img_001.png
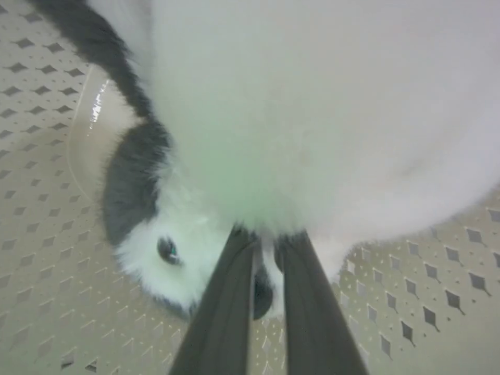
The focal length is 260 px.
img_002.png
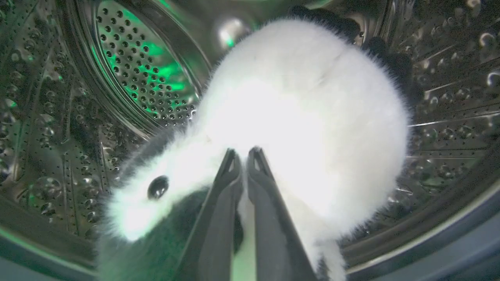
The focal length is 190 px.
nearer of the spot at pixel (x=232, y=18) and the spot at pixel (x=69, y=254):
the spot at pixel (x=69, y=254)
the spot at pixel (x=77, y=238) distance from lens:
13.1 cm
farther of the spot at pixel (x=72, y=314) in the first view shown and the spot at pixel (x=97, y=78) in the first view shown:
the spot at pixel (x=97, y=78) in the first view shown
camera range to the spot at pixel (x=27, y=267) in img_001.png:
15.3 cm
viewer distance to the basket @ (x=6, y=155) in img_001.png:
15.7 cm
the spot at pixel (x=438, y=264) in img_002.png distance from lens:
10.8 cm
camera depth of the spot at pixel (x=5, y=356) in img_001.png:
12.8 cm
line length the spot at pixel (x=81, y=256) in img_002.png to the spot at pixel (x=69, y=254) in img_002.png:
0.8 cm
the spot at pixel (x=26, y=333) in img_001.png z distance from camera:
13.8 cm
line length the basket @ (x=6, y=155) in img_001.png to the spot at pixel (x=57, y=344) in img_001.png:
11.1 cm
